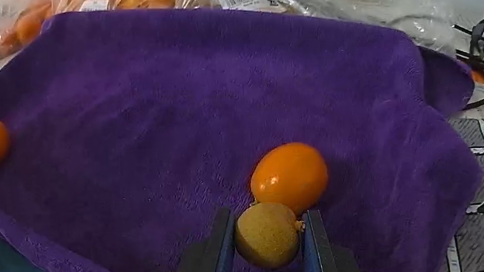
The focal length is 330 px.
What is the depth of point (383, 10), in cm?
27.7
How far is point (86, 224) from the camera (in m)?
0.151
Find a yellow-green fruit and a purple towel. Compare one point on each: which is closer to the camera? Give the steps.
Yellow-green fruit: pixel (266, 229), depth ≈ 10.5 cm
Purple towel: pixel (142, 121), depth ≈ 20.3 cm
Depths: 10.5 < 20.3
Closer: yellow-green fruit
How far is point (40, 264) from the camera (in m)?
0.109
